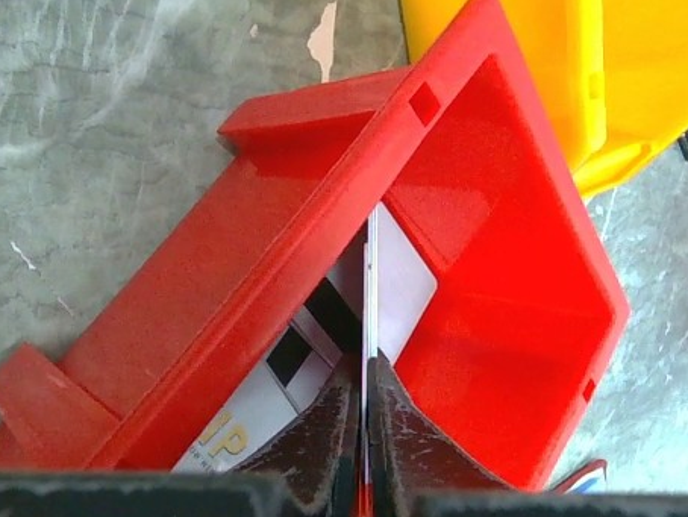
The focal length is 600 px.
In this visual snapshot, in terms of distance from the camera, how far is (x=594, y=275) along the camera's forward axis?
17.7 cm

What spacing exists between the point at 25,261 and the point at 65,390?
0.044 meters

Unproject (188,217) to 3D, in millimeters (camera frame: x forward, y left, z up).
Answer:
(173, 44, 11)

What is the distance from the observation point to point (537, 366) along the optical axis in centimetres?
19.2

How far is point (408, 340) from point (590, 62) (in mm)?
113

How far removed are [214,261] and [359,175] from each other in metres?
0.048

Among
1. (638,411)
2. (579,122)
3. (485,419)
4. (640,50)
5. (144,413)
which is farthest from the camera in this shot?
(638,411)

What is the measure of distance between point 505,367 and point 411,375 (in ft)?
0.117

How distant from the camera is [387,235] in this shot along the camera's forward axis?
0.209m

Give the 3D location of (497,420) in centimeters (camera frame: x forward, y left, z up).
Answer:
(18.7, -5.0, -5.2)

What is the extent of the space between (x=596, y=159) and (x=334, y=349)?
0.441 feet

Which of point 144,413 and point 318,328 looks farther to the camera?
point 318,328

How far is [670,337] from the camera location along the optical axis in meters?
0.417

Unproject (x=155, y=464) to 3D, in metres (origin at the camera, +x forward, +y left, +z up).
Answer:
(0.095, 0.030, -0.033)

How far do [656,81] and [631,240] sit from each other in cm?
13.5

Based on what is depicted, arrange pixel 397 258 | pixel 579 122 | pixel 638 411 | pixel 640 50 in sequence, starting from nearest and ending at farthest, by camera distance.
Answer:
pixel 579 122 < pixel 397 258 < pixel 640 50 < pixel 638 411

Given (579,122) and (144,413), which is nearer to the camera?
(144,413)

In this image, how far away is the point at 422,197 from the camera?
0.639 ft

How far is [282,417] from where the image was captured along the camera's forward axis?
189 mm

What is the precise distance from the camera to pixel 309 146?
5.97 inches

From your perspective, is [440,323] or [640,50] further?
[640,50]

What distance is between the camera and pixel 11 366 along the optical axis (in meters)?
0.143

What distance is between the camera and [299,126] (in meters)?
0.150
